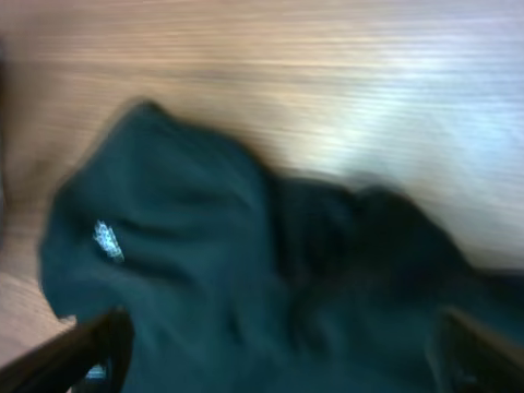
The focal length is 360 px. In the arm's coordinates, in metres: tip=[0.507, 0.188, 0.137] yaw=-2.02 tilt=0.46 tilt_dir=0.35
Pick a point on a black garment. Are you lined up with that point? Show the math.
Black garment: pixel (284, 278)
Going straight down, the gripper lands at: (353, 229)
Gap right in the image ≈ -0.041 m
Gap up in the image ≈ -0.033 m
Image right, in the arm's axes = (cos(yaw), sin(yaw)) = (cos(-2.02), sin(-2.02)) = (-0.434, -0.901)
Image up, in the arm's axes = (-sin(yaw), cos(yaw)) = (0.901, -0.434)
Move = gap right × image right + gap up × image up = -0.041 × (-0.434, -0.901) + (-0.033) × (0.901, -0.434) = (-0.012, 0.051) m
Target = tip + move = (0.507, 0.188) + (-0.012, 0.051) = (0.495, 0.239) m
Length of the move = √((-0.012)² + 0.051²) = 0.052 m
Lined up (within 0.02 m)? 0.052 ≥ 0.02, so no
